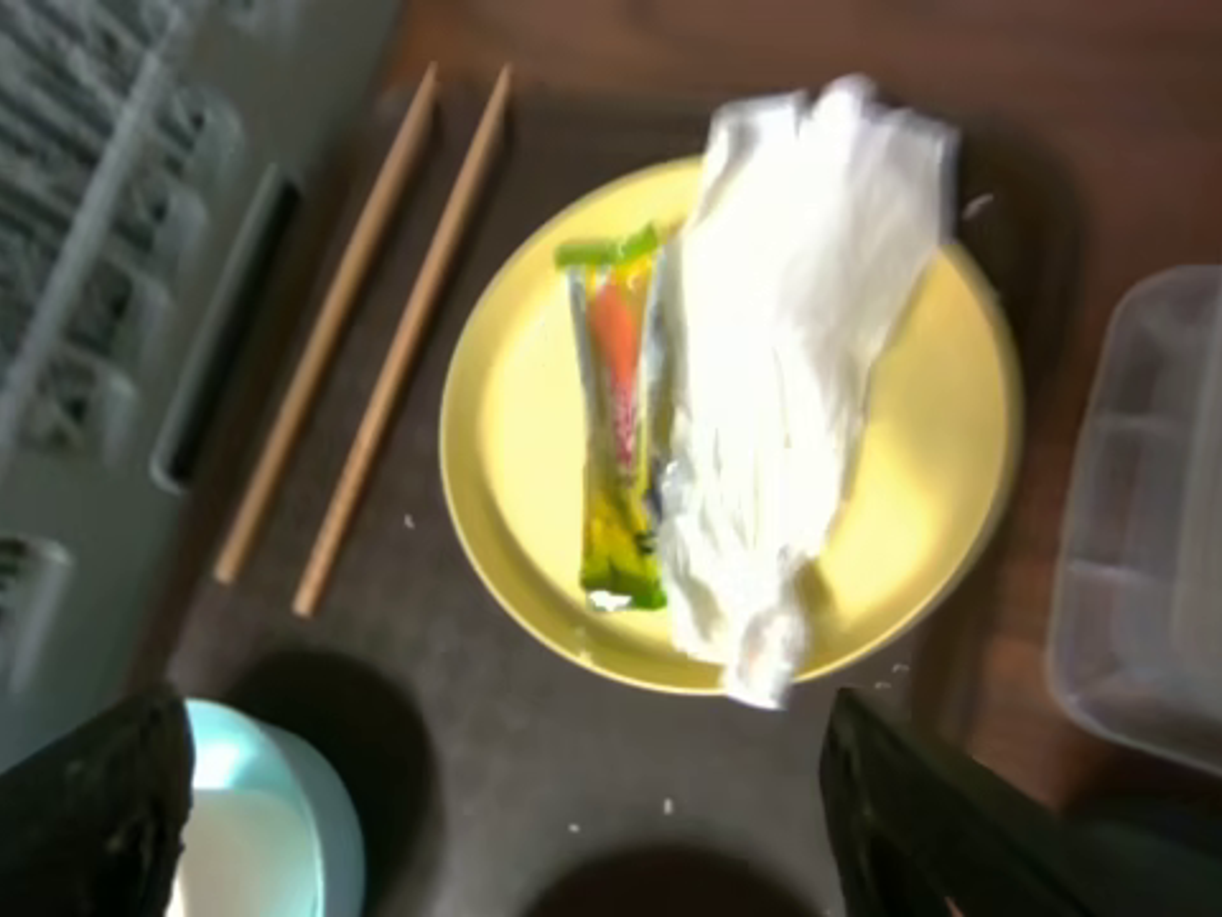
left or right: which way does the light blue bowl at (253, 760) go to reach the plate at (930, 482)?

right

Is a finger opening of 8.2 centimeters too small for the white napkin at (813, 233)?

Nope

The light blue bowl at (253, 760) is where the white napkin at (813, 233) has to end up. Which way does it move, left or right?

left

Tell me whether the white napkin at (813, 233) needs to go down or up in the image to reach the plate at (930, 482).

down

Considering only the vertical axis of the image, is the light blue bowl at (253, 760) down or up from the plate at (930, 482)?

down

